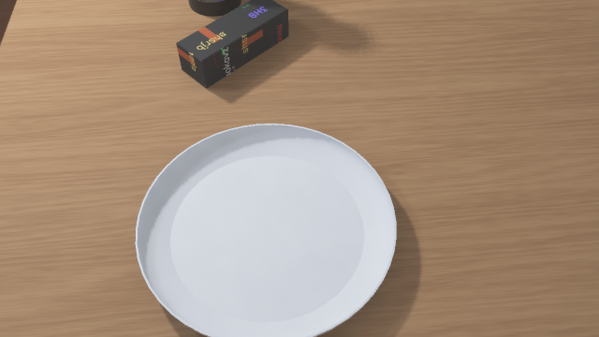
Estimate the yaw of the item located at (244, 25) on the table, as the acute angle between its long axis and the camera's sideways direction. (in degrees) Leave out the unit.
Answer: 45
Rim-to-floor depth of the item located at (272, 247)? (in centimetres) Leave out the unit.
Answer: 1.4
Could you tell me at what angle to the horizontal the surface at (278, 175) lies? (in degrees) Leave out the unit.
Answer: 0
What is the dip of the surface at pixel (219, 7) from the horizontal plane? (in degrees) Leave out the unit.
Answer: 90
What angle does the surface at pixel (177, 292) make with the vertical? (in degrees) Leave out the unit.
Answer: 69
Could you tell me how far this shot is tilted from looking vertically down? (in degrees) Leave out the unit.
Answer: 38
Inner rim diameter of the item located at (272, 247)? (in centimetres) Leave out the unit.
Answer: 16.0
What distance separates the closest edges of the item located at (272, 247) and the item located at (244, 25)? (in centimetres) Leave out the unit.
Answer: 6.3
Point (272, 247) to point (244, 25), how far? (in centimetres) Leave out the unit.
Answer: 19.3
